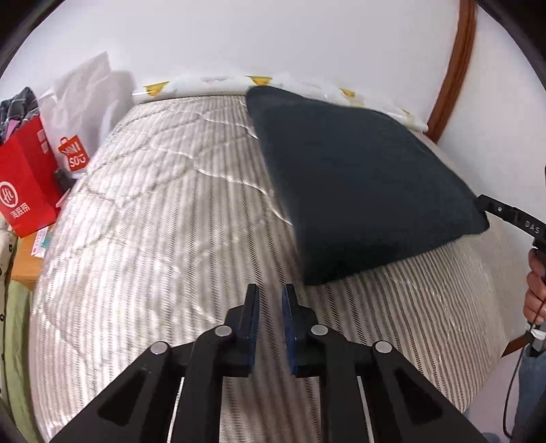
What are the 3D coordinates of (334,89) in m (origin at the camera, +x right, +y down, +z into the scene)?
(0.174, -0.394, 0.440)

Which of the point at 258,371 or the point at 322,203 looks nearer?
the point at 258,371

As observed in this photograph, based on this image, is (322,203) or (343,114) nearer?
(322,203)

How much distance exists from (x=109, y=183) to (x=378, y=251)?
280mm

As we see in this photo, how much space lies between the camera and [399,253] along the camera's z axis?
0.136 metres

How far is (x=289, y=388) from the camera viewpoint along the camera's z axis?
103 millimetres

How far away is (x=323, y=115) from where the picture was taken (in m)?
0.219

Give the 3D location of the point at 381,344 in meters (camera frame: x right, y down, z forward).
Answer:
(0.041, 0.039, 0.061)

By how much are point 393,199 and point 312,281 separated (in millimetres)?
94

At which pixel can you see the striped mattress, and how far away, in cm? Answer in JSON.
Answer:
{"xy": [154, 211], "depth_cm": 17.1}

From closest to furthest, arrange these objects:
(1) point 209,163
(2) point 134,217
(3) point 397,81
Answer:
1. (2) point 134,217
2. (1) point 209,163
3. (3) point 397,81

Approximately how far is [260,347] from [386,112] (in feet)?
2.208

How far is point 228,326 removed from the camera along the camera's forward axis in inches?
3.12

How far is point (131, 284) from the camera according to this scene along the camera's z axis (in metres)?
0.127

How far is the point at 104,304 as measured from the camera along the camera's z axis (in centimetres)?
11.3

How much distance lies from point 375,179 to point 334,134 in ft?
0.232

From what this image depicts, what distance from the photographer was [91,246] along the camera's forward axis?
0.138m

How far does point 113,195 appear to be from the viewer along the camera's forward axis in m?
0.178
